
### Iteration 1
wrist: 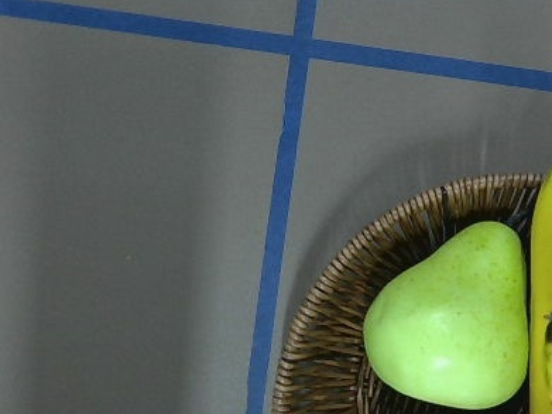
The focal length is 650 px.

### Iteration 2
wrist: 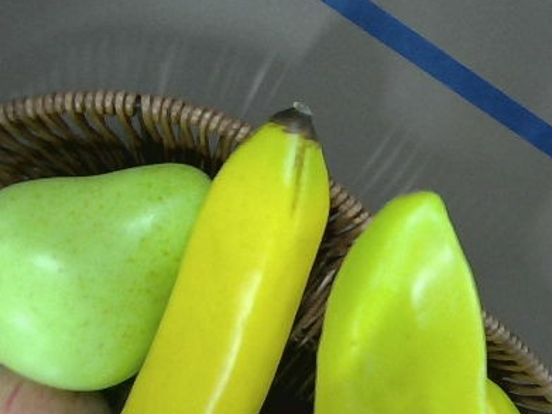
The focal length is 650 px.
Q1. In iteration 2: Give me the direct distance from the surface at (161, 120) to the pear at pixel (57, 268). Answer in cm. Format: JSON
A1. {"result_cm": 5.6}

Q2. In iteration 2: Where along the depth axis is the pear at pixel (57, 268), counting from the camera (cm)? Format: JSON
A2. {"result_cm": 20.4}

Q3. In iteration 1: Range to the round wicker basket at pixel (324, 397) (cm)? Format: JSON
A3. {"result_cm": 33.5}

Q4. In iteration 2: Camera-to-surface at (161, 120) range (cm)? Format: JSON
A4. {"result_cm": 21.7}

